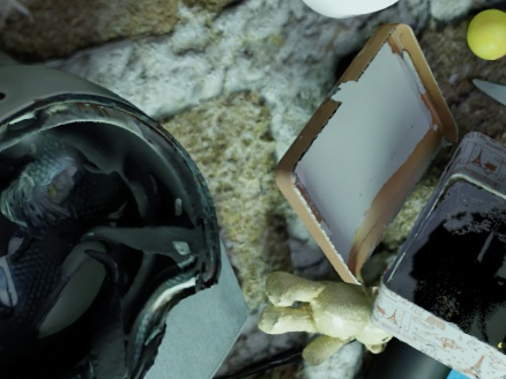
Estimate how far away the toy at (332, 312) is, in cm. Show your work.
Edges: (259, 314), (391, 336)
Actual span ≈ 11.3 cm
Apparent span = √((391 - 259)² + (336 - 314)²) = 134 px
Focal length ≈ 1060 px
Depth = focal length · actual span / apparent span = 1060 · 11.3 / 134 = 89.4 cm
